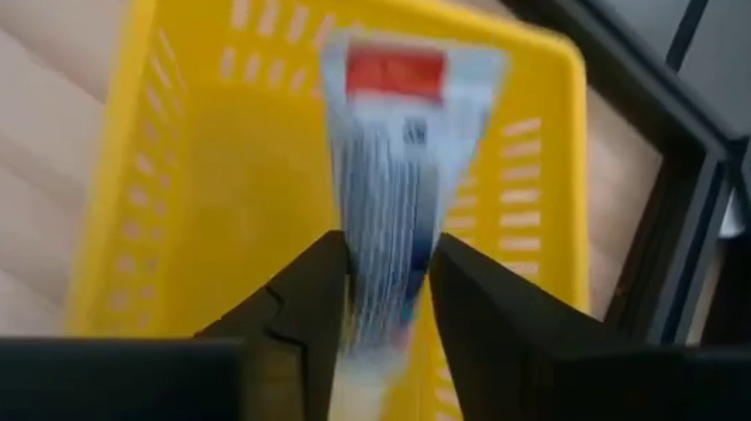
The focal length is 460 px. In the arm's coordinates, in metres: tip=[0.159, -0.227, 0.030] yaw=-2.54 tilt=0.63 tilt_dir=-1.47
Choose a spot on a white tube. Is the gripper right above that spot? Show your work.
White tube: at (389, 182)
Spot straight below the gripper: (396, 246)
Gap right in the picture ≈ -0.010 m
Gap up in the picture ≈ 0.012 m
Picture right, in the arm's axes = (cos(yaw), sin(yaw)) = (cos(-2.54), sin(-2.54)) = (-0.824, -0.566)
Picture up, in the arm's axes = (-sin(yaw), cos(yaw)) = (0.566, -0.824)
Move = gap right × picture right + gap up × picture up = -0.010 × (-0.824, -0.566) + 0.012 × (0.566, -0.824) = (0.015, -0.004) m
Goal = tip + move = (0.159, -0.227) + (0.015, -0.004) = (0.174, -0.231) m
Distance to move = √(0.015² + (-0.004)²) = 0.016 m
Lined up (within 0.02 m)? 0.016 < 0.02, so yes
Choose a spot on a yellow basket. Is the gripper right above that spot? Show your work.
Yellow basket: at (188, 196)
Spot straight below the gripper: (396, 246)
Gap right in the picture ≈ -0.048 m
Gap up in the picture ≈ 0.015 m
Picture right, in the arm's axes = (cos(yaw), sin(yaw)) = (cos(-2.54), sin(-2.54)) = (-0.824, -0.566)
Picture up, in the arm's axes = (-sin(yaw), cos(yaw)) = (0.566, -0.824)
Move = gap right × picture right + gap up × picture up = -0.048 × (-0.824, -0.566) + 0.015 × (0.566, -0.824) = (0.048, 0.015) m
Goal = tip + move = (0.159, -0.227) + (0.048, 0.015) = (0.207, -0.212) m
Distance to move = √(0.048² + 0.015²) = 0.050 m
Lined up (within 0.02 m)? 0.050 ≥ 0.02, so no
